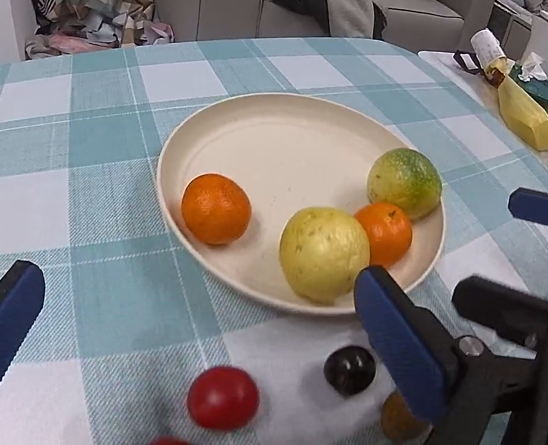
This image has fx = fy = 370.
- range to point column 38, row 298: 10 cm
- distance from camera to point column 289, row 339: 19 cm
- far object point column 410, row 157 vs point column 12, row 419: point column 410, row 157
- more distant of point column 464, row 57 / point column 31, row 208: point column 464, row 57
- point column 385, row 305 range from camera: 10 cm
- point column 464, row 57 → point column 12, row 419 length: 99 cm
